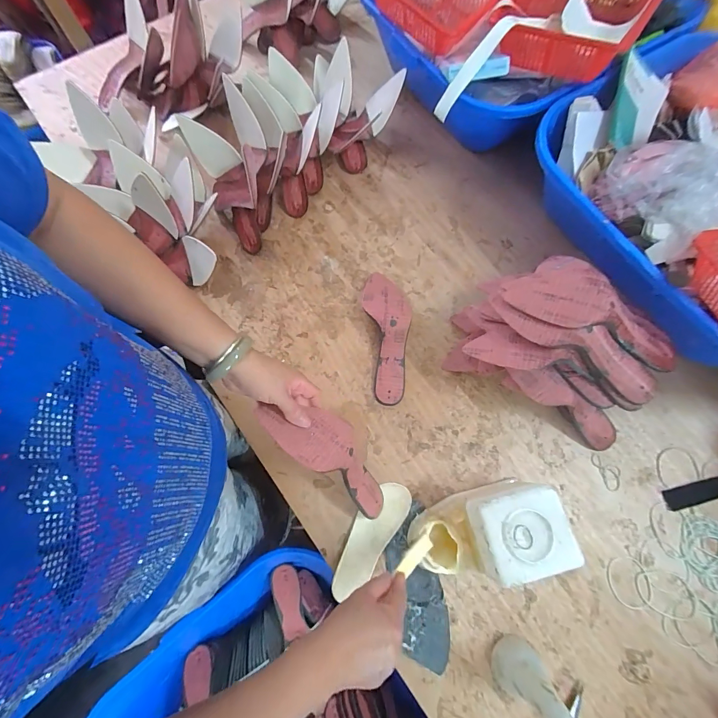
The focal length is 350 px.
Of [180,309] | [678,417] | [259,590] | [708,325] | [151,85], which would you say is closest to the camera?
[180,309]

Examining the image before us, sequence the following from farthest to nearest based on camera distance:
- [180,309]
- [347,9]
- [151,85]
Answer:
1. [347,9]
2. [151,85]
3. [180,309]

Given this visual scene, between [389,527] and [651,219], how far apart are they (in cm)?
61.2

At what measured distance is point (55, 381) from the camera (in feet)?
0.607

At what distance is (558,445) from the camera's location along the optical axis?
0.606 metres

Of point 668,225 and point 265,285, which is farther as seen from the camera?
point 265,285

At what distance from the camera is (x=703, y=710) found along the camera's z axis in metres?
0.487

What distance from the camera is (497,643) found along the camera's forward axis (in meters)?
0.512

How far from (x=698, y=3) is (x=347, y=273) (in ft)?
2.946

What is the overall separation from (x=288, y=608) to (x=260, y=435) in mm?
344

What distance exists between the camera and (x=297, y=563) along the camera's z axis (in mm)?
688

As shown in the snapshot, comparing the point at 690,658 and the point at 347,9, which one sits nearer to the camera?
the point at 690,658

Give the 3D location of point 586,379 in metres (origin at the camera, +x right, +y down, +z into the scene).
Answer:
(0.340, 0.030, 0.525)

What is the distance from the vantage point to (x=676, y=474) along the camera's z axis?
0.587 m

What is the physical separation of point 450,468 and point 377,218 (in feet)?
1.719

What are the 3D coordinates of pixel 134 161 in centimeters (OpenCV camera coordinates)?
(-42.7, -37.6, 66.8)

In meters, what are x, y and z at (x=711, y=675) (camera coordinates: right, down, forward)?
(0.501, 0.450, 0.499)

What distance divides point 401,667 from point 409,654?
44 millimetres

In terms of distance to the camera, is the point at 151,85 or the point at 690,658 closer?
the point at 690,658

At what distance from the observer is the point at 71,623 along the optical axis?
18.4 cm

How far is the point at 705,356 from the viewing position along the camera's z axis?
555 millimetres

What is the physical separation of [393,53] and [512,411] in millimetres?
766

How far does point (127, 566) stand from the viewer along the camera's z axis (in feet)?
0.737
